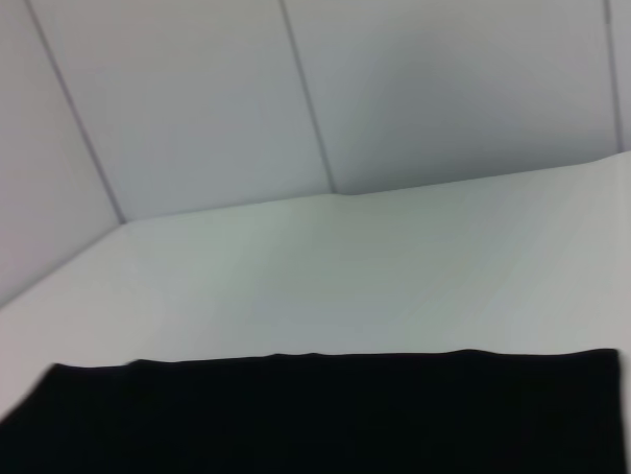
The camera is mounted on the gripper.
Looking at this photo, what's the depth of pixel (386, 133)?
It's about 872 millimeters away.
Which one is closer up, pixel (395, 434) or pixel (506, 297)?
Closer: pixel (395, 434)
What's the camera depth reading for pixel (405, 379)?
Somewhere near 472 millimeters.
Estimate, in the real 3D scene, the distance from pixel (386, 133) to pixel (395, 434).
Just about 532 millimeters.
In terms of distance to the camera, which is greater: pixel (422, 317) or pixel (103, 185)?
Pixel (103, 185) is the farther one.
Pixel (106, 378) is less than 1000 millimeters from camera, true?
yes
